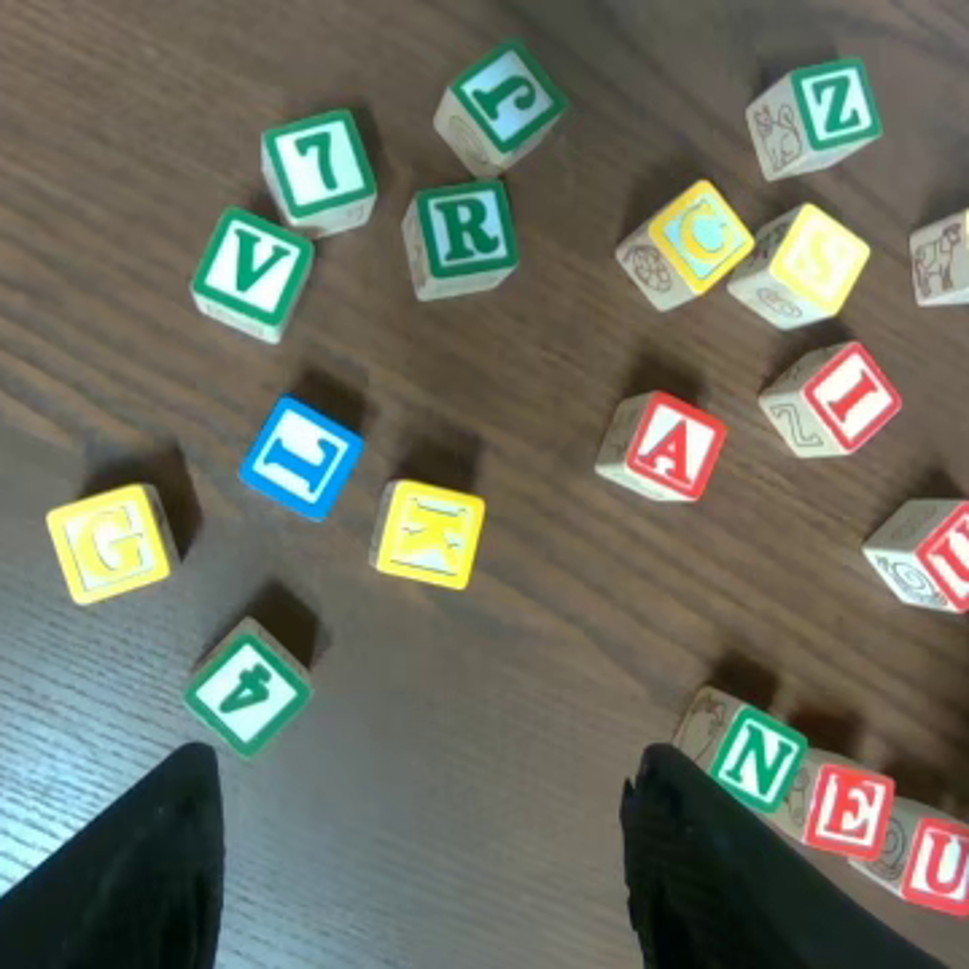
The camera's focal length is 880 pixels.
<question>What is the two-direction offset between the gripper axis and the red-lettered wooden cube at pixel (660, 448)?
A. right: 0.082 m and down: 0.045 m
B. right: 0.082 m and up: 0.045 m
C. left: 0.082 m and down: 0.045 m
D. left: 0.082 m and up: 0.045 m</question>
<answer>A</answer>
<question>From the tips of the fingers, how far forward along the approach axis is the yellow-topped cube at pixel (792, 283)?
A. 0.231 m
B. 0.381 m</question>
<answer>A</answer>
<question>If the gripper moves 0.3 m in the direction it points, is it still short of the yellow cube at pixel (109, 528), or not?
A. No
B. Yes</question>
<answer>A</answer>
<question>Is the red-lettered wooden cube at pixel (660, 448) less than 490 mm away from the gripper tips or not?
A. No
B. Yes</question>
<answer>B</answer>
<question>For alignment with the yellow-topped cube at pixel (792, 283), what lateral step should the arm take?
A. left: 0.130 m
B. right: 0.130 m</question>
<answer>B</answer>
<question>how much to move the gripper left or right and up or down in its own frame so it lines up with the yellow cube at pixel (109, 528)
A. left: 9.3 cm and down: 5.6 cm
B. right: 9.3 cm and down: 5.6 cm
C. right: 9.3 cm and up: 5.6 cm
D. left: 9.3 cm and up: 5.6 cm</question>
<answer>A</answer>
